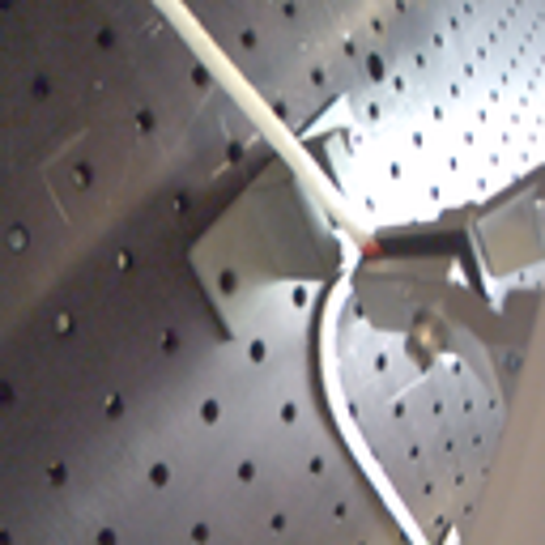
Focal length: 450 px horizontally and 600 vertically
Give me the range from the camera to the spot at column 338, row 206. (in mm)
around 131 mm
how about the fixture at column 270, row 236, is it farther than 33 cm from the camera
no
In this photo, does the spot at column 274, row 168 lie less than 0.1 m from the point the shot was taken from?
no
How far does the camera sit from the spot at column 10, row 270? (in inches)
around 4.5 in
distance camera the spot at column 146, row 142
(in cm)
around 13.8 cm
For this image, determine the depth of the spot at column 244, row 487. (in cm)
around 16.3 cm
